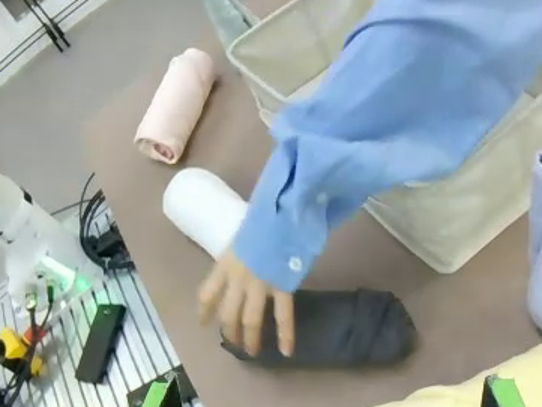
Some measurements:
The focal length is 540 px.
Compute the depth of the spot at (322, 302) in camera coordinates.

About 54.7 cm

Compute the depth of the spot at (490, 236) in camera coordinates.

About 57.5 cm

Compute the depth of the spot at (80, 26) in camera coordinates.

About 392.2 cm

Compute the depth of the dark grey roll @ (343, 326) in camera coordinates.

About 51.8 cm

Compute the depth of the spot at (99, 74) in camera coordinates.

About 319.5 cm

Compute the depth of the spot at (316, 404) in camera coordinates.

About 55.4 cm

